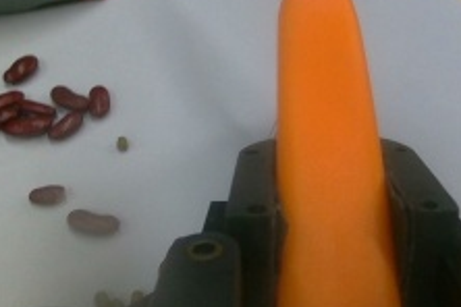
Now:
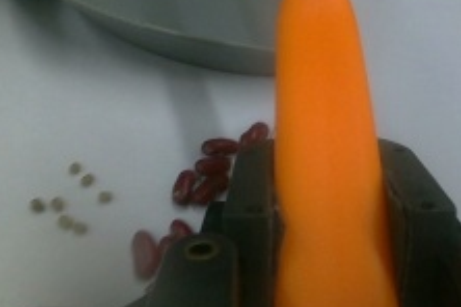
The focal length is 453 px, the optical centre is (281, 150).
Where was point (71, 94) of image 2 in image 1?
out of view
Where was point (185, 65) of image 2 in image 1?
out of view
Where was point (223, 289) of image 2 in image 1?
on the gripper
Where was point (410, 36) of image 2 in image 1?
out of view
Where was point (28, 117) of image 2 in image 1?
out of view
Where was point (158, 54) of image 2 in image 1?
out of view
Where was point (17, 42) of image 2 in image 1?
out of view
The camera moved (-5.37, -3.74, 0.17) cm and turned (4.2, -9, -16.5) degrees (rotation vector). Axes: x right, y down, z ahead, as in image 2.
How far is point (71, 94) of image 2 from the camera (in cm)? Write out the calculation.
Match in image 1: out of view, so can't triangulate
Depth by eye: about 19.8 cm
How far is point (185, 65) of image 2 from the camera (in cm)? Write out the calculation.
Match in image 1: out of view, so can't triangulate
Depth by eye: about 22.2 cm
